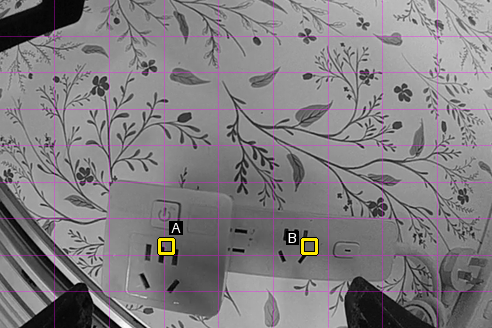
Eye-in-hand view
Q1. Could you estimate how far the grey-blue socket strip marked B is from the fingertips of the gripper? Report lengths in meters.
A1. about 0.101 meters

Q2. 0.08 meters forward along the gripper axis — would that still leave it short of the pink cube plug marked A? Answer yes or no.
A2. no

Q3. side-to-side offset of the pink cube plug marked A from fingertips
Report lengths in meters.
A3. 0.023 meters left

